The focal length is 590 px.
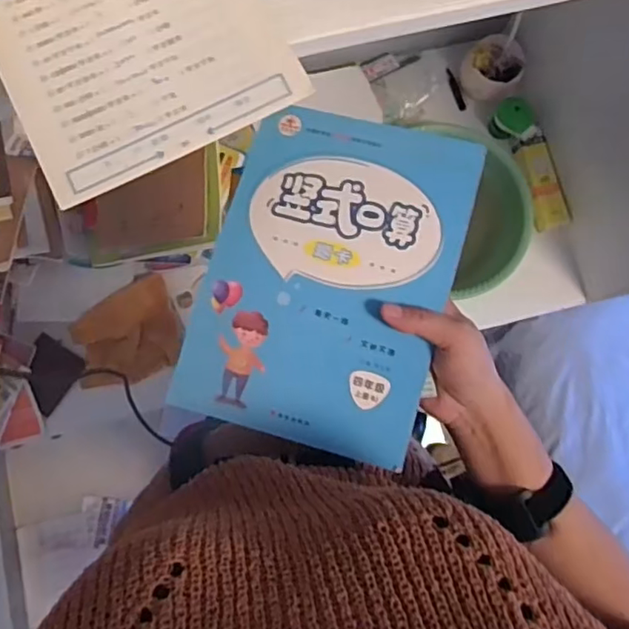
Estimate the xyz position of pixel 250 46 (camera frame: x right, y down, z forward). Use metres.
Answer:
(-0.040, -0.168, 0.356)

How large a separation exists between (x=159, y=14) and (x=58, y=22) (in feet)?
0.207

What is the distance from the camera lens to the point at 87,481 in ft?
4.709

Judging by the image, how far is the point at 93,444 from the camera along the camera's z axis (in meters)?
1.434

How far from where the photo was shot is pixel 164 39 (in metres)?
0.359

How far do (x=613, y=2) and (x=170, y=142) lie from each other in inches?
28.74

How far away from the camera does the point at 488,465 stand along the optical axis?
0.429 m

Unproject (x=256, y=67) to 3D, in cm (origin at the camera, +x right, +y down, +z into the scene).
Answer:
(-3.6, -15.3, 35.4)

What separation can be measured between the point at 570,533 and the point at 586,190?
2.225 feet

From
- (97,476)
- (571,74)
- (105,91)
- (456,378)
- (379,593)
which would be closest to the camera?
(379,593)

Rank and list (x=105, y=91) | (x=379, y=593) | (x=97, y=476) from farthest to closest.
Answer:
(x=97, y=476) > (x=105, y=91) > (x=379, y=593)

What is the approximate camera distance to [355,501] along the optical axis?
32.4 centimetres

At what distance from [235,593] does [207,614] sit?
16 millimetres

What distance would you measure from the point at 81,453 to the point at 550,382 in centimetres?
108.2

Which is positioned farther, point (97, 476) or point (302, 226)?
point (97, 476)

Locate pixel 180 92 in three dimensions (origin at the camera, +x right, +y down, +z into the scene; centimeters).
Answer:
(-8.3, -13.7, 35.3)

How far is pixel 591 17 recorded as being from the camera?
0.822m

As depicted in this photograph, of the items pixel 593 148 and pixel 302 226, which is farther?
pixel 593 148

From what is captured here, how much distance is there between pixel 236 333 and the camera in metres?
0.412

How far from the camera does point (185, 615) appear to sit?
0.850 ft

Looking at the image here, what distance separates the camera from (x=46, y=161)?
1.121 feet

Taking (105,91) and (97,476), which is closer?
(105,91)

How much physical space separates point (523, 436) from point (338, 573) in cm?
19.8
